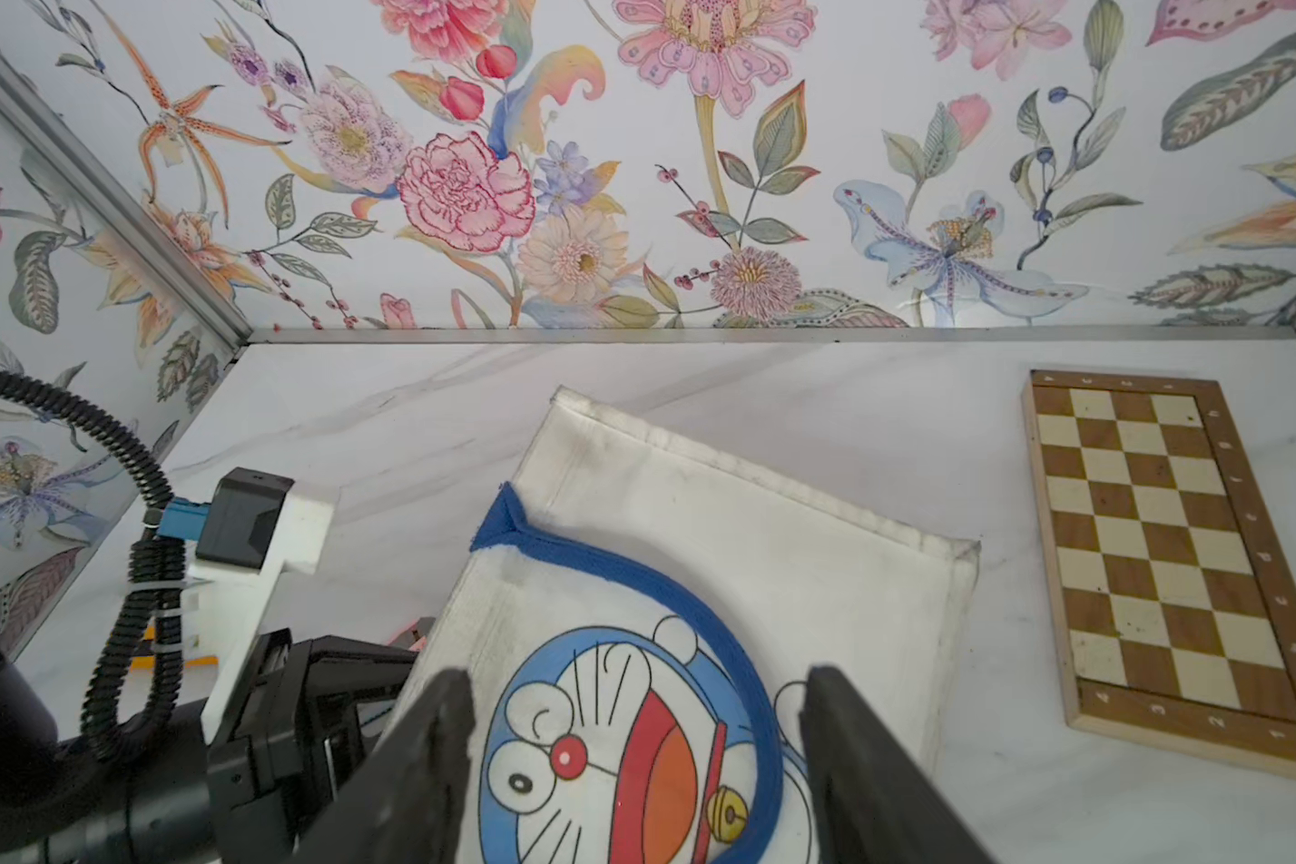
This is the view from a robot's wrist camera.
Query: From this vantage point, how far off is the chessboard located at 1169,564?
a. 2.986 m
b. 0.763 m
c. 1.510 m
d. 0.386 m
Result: d
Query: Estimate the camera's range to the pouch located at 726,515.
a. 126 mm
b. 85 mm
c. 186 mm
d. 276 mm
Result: d
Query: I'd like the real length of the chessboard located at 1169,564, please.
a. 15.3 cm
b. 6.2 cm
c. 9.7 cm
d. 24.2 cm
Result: d
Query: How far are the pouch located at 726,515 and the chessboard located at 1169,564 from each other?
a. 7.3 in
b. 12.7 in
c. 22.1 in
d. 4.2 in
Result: b
